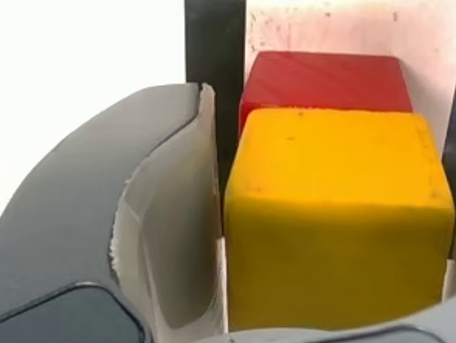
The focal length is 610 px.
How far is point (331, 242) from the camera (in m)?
0.108
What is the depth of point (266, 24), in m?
0.176
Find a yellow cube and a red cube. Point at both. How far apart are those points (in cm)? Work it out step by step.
Yellow cube: at (334, 216), depth ≈ 10.6 cm
Red cube: at (324, 81), depth ≈ 15.6 cm
Offset in the image plane ≈ 3.0 cm
Depth offset = 15.6 − 10.6 = 5.0 cm
Total distance = √(offset in the image plane² + depth offset²) = √(3.0² + 5.0²) = 5.8 cm
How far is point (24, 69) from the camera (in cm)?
19.7
